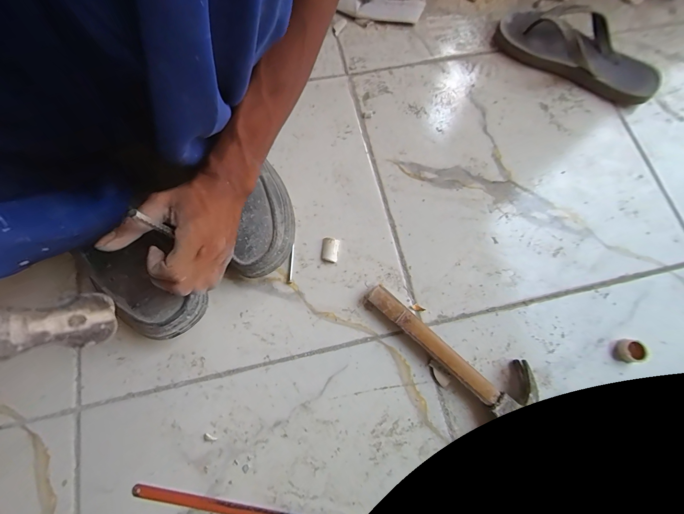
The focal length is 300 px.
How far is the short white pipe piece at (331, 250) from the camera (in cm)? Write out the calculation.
Endpoints: (331, 237), (328, 262)
Actual size ≈ 3.3 cm
Size in pixels = √((331 - 328)² + (262 - 237)²) = 25 px
Depth = focal length × actual size / size in pixels = 300 × 3.3 / 25 = 39.6 cm
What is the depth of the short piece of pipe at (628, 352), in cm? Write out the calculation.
Endpoints: (612, 348), (648, 354)
Actual size ≈ 4.4 cm
Size in pixels = √((648 - 612)² + (354 - 348)²) = 36 px
Depth = focal length × actual size / size in pixels = 300 × 4.4 / 36 = 36.7 cm
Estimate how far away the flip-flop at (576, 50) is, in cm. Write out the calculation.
Endpoints: (500, 20), (658, 88)
Actual size ≈ 27.5 cm
Size in pixels = √((658 - 500)² + (88 - 20)²) = 172 px
Depth = focal length × actual size / size in pixels = 300 × 27.5 / 172 = 48.0 cm
